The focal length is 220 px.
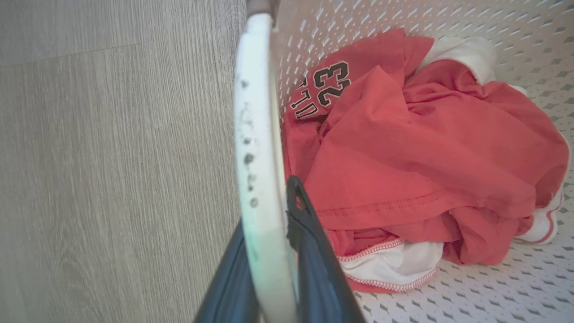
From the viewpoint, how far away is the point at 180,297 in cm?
23.8

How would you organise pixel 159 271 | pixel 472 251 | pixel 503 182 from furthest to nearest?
pixel 159 271
pixel 472 251
pixel 503 182

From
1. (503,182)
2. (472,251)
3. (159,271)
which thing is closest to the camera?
(503,182)

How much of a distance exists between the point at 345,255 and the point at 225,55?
0.245m

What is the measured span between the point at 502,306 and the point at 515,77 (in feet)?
0.713

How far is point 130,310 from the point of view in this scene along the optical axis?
0.236 metres

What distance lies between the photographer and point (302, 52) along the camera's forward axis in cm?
16.8

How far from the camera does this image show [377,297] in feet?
0.538

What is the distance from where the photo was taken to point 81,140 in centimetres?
23.7

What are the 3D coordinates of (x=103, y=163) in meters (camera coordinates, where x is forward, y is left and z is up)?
(0.237, 0.202, -0.011)

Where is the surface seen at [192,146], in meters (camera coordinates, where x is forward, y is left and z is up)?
(0.244, 0.104, 0.009)

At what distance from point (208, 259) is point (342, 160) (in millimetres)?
189

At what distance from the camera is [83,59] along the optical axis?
0.803ft

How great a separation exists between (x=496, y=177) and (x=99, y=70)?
1.282 ft

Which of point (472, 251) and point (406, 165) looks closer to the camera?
point (406, 165)

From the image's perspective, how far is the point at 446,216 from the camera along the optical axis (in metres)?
0.174

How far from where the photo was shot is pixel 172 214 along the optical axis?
0.785 feet

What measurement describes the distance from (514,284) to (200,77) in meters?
0.352

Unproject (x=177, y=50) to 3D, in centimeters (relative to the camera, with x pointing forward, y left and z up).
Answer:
(25.2, 12.6, 12.0)

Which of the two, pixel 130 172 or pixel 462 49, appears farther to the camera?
pixel 130 172

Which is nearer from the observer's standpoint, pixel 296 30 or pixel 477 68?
pixel 296 30

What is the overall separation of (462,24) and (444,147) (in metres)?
0.133

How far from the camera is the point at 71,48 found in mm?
245
